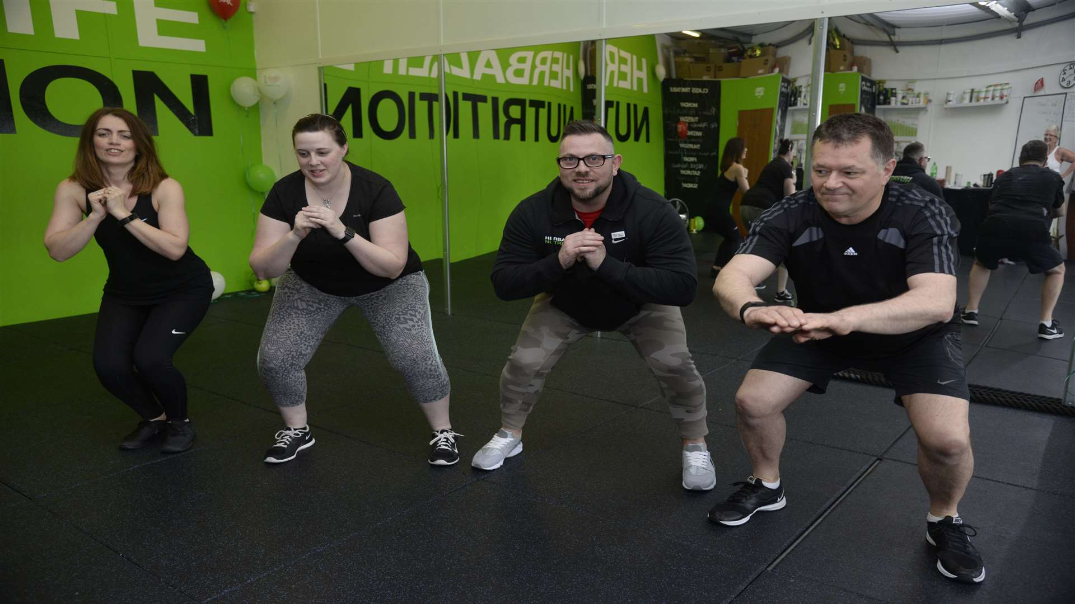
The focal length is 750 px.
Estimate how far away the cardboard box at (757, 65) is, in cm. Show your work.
Opposite edges: (739, 68), (775, 64)
Real size ≈ 20.5 cm
Size in the image = sqrt((775 - 739)^2 + (68 - 64)^2) = 36 px
Depth = focal length * real size / size in the image = 750 * 20.5 / 36 = 427.1 cm
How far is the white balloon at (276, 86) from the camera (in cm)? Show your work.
Opposite edges: (258, 86), (290, 86)
Real size ≈ 25.5 cm
Size in the image = 290 - 258 = 32 px
Depth = focal length * real size / size in the image = 750 * 25.5 / 32 = 597.7 cm
